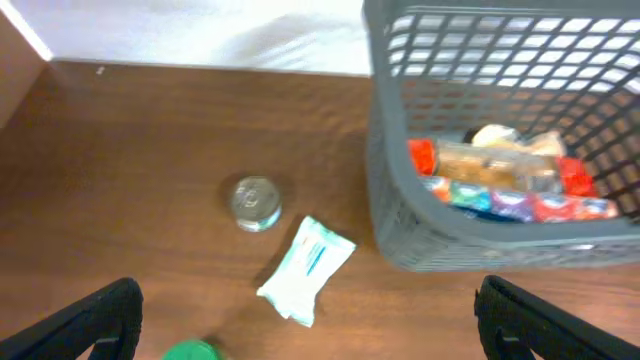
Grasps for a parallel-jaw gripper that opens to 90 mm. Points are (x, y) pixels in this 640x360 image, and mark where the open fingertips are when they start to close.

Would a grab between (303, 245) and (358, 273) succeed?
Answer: No

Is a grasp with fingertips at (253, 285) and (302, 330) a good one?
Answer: No

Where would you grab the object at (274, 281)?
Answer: [[280, 253], [333, 286]]

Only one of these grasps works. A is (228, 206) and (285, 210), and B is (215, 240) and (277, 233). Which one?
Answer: A

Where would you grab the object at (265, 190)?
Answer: [[228, 216], [285, 199]]

